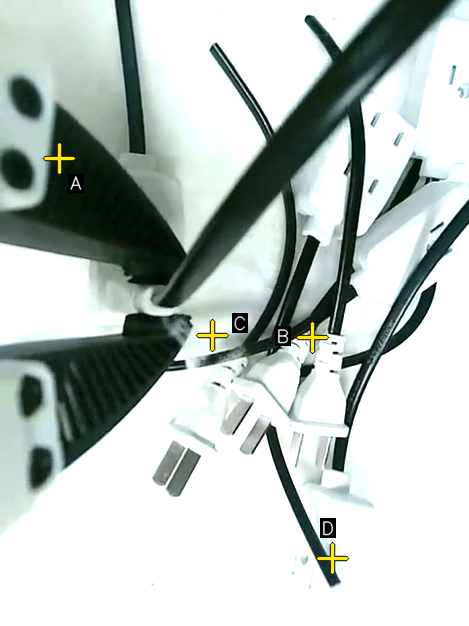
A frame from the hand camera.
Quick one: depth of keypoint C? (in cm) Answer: 16.7 cm
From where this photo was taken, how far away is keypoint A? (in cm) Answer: 8.1 cm
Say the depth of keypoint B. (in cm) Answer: 17.0 cm
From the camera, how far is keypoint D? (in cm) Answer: 14.9 cm
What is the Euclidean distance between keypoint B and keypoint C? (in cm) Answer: 3.8 cm
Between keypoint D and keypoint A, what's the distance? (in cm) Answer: 14.4 cm
